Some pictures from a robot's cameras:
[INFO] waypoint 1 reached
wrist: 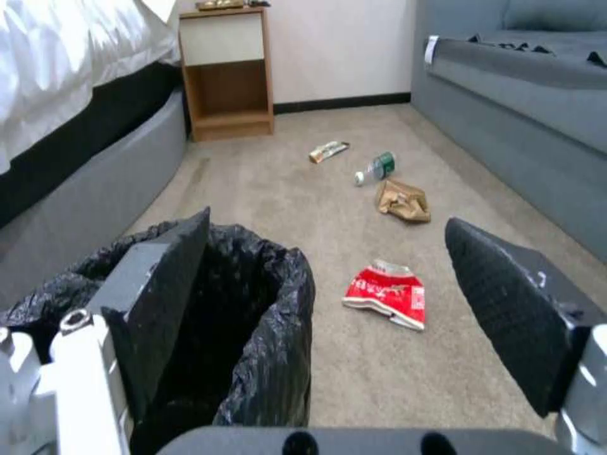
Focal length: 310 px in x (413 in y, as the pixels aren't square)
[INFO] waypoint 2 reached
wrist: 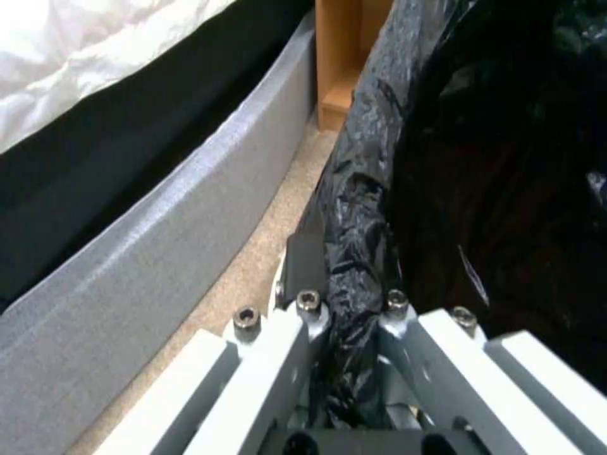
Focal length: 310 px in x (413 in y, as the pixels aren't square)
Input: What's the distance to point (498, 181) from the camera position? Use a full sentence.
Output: The z-distance from the camera to point (498, 181) is 8.1 in.
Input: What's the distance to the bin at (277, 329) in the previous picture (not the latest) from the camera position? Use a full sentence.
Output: The range from the camera to the bin at (277, 329) in the previous picture (not the latest) is 8.9 in.
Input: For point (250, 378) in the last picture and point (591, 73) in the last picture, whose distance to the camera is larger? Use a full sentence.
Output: Between point (591, 73) in the last picture and point (250, 378) in the last picture, the one that lies farther from the camera is point (591, 73) in the last picture.
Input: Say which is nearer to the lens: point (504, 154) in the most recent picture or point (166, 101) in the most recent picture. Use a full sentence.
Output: Of point (504, 154) in the most recent picture and point (166, 101) in the most recent picture, the one in front from the camera's view is point (504, 154) in the most recent picture.
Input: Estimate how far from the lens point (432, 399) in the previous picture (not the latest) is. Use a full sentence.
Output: The estimated depth of point (432, 399) in the previous picture (not the latest) from the camera is 19.6 in.
